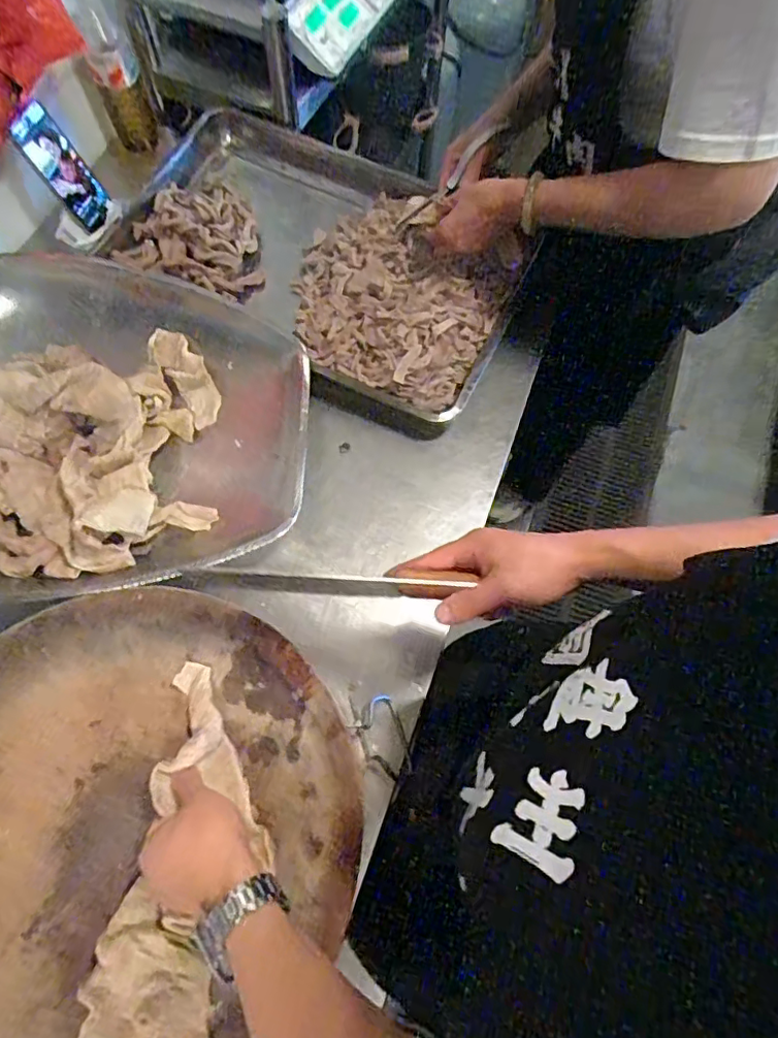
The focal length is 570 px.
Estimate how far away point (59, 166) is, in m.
0.742
